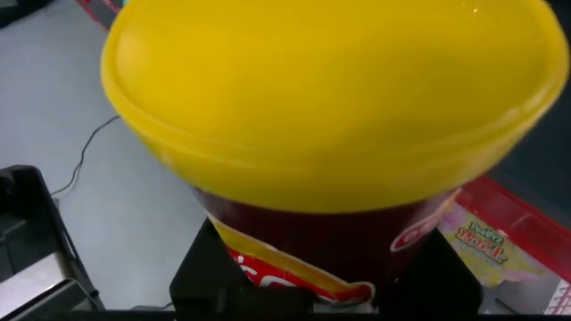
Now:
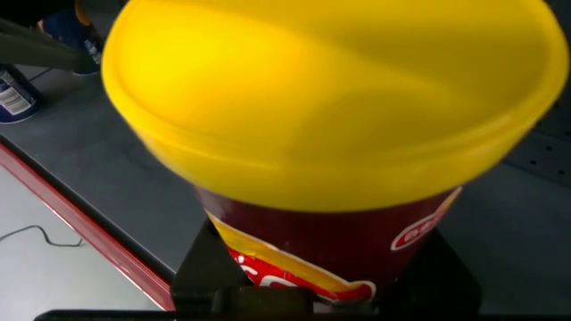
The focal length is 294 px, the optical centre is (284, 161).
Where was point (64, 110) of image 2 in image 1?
out of view
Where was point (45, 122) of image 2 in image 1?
out of view
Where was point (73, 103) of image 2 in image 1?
out of view
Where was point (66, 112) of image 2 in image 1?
out of view
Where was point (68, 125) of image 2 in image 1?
out of view
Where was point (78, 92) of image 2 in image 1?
out of view
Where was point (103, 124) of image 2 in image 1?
out of view
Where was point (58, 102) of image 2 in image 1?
out of view
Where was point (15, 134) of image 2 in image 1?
out of view
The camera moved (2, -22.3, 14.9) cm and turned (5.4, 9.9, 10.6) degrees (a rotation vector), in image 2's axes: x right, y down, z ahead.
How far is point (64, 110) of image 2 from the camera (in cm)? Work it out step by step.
Match in image 1: out of view, so can't triangulate
Depth by eye ~ 39.8 cm
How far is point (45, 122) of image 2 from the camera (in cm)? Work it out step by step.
Match in image 1: out of view, so can't triangulate
Depth by eye ~ 38.6 cm
